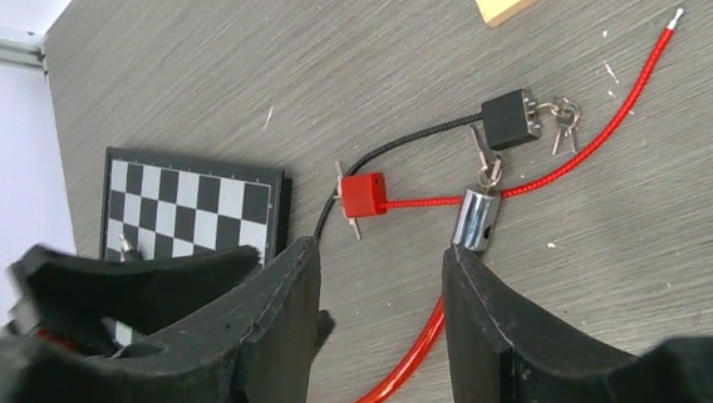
In the depth comparison of pixel (409, 365) and pixel (113, 269), the closer one is pixel (113, 269).
Looking through the camera, pixel (712, 155) is about 28.9 centimetres away.
The photo places pixel (448, 391) at a depth of 39.7 centimetres.
Measured from the camera, the closer of pixel (686, 231) and pixel (551, 211) is pixel (686, 231).
In the real scene, pixel (448, 391) and pixel (686, 231) are separated by 19.8 centimetres, point to point.
From the viewpoint of this photo, pixel (418, 348) is 39.9 centimetres away.
